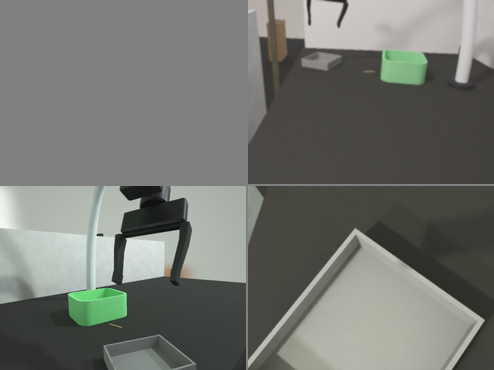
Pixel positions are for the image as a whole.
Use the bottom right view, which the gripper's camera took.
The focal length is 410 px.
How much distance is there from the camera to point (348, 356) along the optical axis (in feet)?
1.011

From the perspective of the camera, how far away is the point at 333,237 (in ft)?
1.088

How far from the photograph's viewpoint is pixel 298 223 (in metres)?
0.336

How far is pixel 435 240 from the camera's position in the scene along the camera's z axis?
1.077 feet

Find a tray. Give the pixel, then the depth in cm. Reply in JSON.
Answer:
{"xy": [361, 348], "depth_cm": 30.9}

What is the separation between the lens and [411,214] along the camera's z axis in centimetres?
33.4
